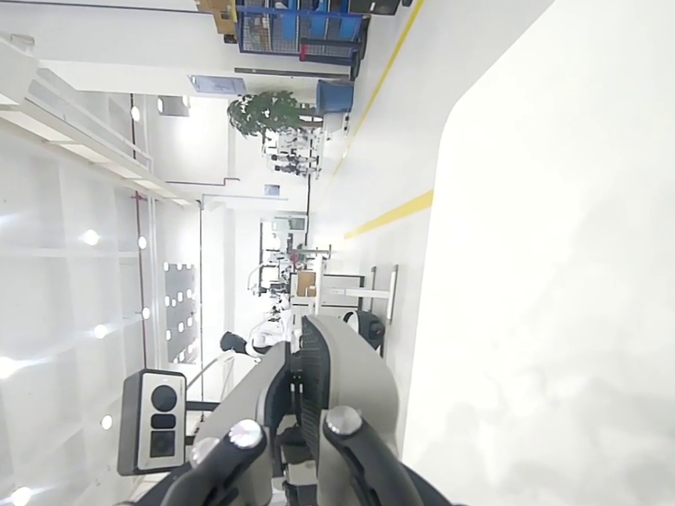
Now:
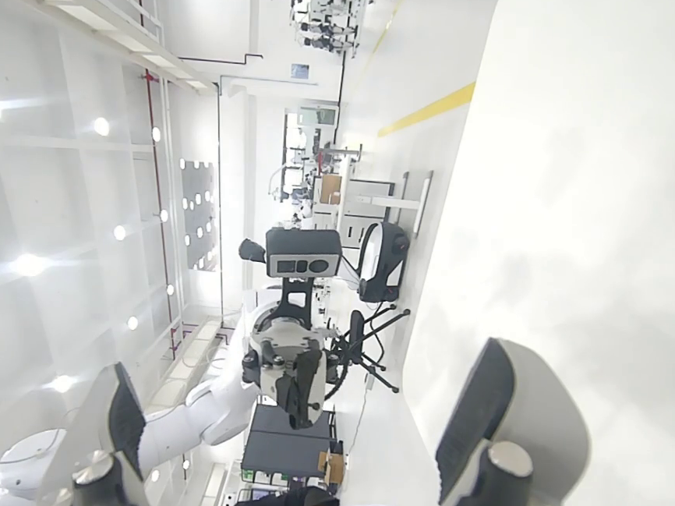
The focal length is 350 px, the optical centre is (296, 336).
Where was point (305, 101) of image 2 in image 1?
[278, 212]
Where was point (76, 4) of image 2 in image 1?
[78, 143]
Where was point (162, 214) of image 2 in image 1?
[144, 311]
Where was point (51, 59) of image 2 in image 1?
[49, 185]
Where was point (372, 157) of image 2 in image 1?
[341, 255]
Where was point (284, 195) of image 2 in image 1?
[262, 290]
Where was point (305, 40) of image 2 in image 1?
[276, 167]
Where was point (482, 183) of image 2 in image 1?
[454, 275]
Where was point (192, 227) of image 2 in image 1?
[173, 322]
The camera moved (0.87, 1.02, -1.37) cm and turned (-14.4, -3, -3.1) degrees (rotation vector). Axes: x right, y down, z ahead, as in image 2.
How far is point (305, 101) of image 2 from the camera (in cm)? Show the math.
In image 1: (278, 212)
Lens distortion: small
Without the rotation = (278, 212) rotated by (14.4, 3, 3.1) degrees = (305, 101)
Shift in x = 305 - 305 = 0 px, too small to triangulate
Depth: about 608.2 cm
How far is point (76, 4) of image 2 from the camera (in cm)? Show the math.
In image 1: (78, 143)
Lens distortion: small
Without the rotation = (78, 143) rotated by (14.4, 3, 3.1) degrees = (77, 2)
Shift in y = 2 - 4 = -2 px, too small to triangulate
Depth: about 419.7 cm
